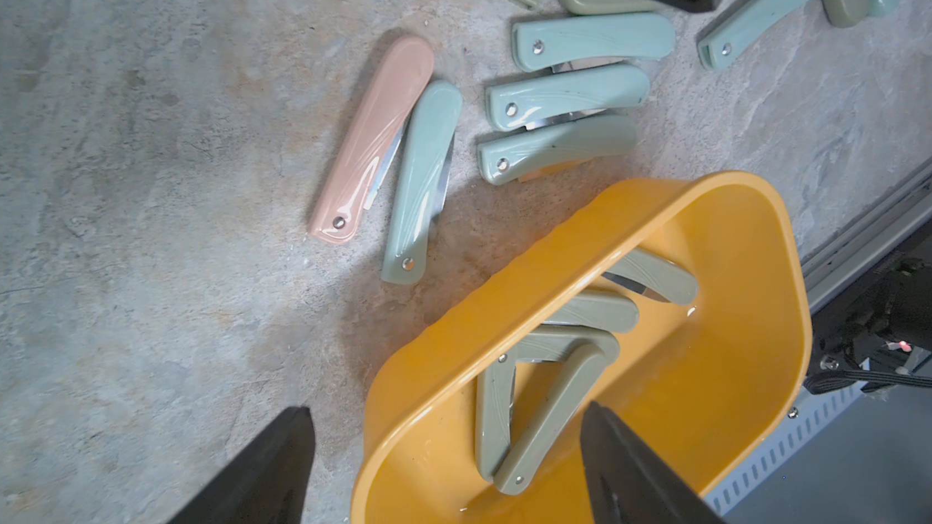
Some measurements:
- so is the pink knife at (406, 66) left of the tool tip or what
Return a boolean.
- True
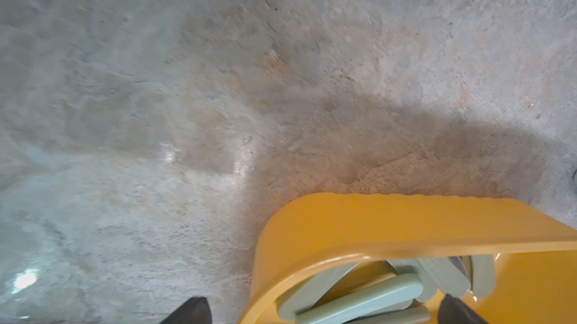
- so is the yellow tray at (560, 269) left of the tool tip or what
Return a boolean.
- False
